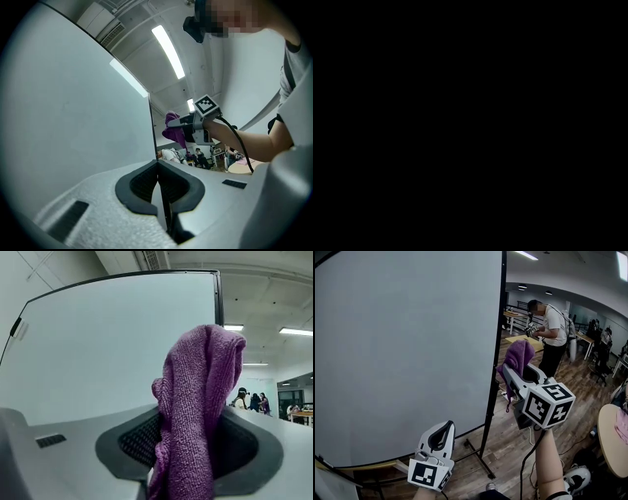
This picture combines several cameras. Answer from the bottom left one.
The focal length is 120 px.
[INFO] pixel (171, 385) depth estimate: 3.8 inches
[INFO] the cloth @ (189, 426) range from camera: 3.1 inches
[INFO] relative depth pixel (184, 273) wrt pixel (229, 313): -95.6 inches
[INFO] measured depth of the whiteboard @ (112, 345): 11.7 inches
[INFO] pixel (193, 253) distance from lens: 51.2 inches
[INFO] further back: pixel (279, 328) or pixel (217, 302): pixel (279, 328)
